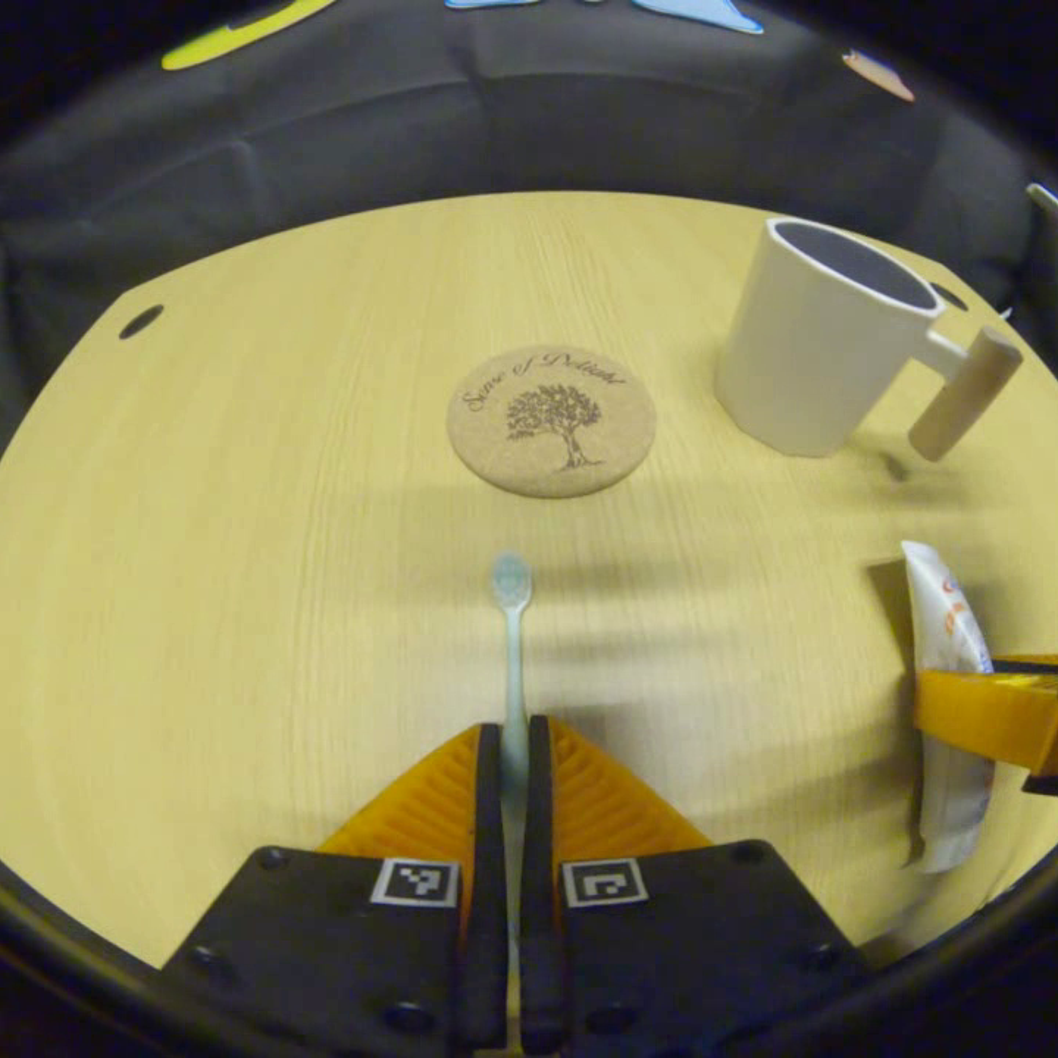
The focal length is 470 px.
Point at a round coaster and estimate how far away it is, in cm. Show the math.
Position in the image: (550, 409)
Opposite edges: (447, 421), (654, 421)
Span in the image = 654 - 447 = 207 px
Actual span ≈ 9.3 cm
Depth = focal length · actual span / span in the image = 470 · 9.3 / 207 = 21.1 cm
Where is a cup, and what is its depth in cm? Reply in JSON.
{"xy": [838, 310], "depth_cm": 12.0}
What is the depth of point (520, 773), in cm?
11.2
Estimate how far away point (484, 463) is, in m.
0.193
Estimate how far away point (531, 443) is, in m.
0.196
